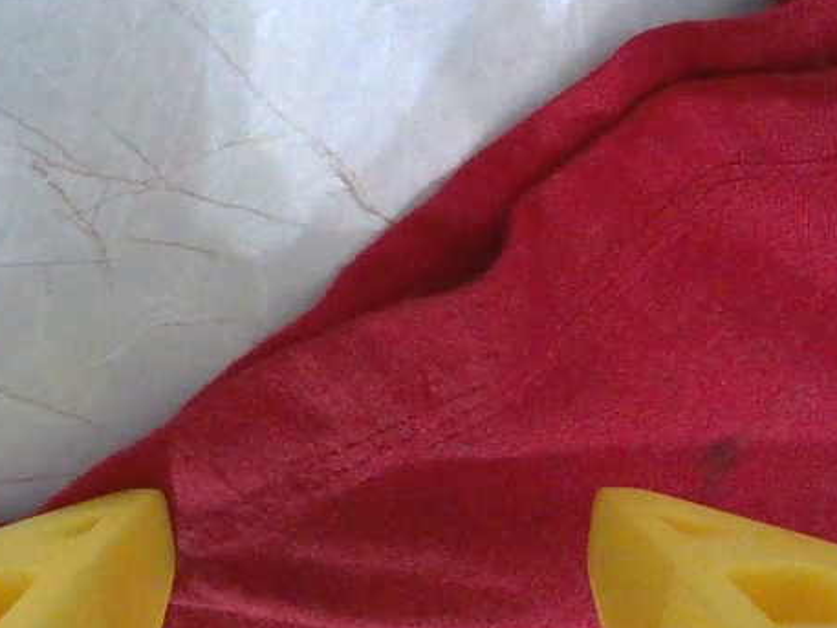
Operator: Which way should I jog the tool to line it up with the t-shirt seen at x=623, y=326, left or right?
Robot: right
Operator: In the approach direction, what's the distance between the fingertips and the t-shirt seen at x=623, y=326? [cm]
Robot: 2.1cm
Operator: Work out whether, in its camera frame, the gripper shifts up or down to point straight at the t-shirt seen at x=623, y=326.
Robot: up
